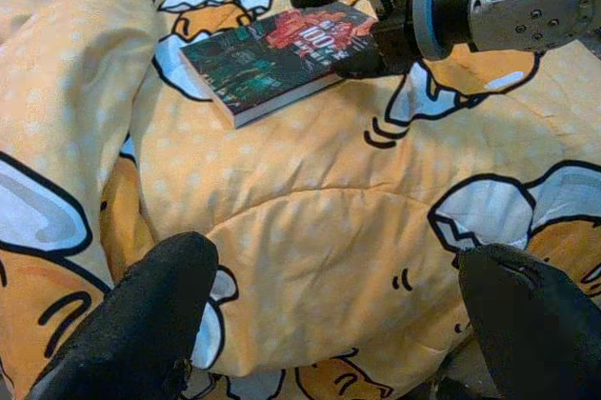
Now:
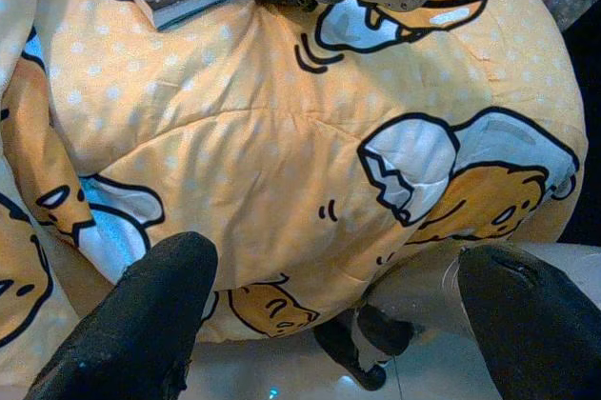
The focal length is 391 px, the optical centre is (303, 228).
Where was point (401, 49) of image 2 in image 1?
[461, 115]
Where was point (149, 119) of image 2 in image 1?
[225, 201]
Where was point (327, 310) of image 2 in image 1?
[401, 385]
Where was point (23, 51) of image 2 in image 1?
[120, 151]
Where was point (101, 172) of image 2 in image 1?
hidden
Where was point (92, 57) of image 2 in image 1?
[175, 150]
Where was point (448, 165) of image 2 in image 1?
[525, 223]
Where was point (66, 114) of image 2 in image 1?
[152, 202]
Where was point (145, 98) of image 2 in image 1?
[222, 183]
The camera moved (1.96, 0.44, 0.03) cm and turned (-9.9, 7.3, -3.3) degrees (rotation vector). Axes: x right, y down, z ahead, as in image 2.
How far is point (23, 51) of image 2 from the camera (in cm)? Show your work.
Match in image 1: (120, 151)
Lens distortion: small
Corrected for the turn = (120, 151) rotated by (9.9, -7.3, 3.3) degrees = (50, 55)
Parallax in x = 50 - 23 = 27 px
Pixels from centre = 50 - 303 = -253 px
Depth = (focal length * move right - pixels from centre * move ahead) / parallax = (391 * 1.96 - (-253) * 0.03) / 27 = (766.36 - (-7.59)) / 27 = 773.95 / 27 = 28.7 cm
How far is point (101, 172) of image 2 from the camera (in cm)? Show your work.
Match in image 1: hidden, so can't triangulate
Depth by eye: about 32.0 cm
